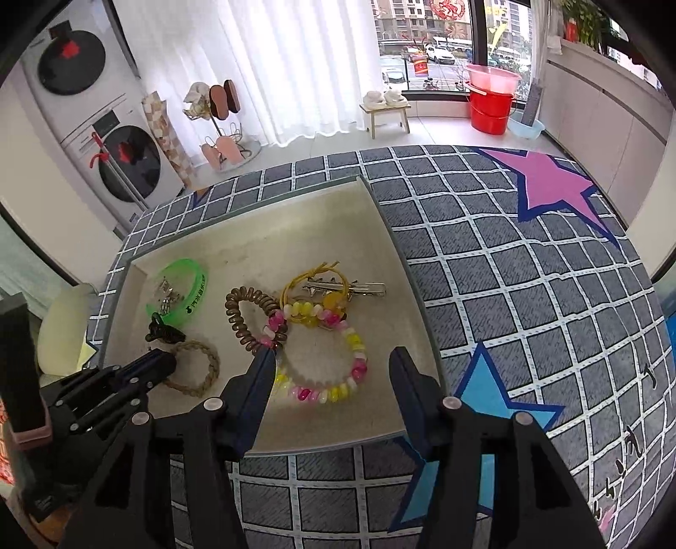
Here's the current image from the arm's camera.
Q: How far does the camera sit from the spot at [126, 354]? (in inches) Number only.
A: 8.2
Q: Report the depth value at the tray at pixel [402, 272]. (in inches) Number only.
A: 6.7
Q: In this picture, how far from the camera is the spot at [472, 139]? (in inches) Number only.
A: 48.7
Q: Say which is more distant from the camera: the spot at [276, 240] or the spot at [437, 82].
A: spot at [437, 82]
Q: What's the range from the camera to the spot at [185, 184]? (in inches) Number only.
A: 61.7
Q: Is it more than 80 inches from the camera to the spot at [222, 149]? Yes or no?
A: No
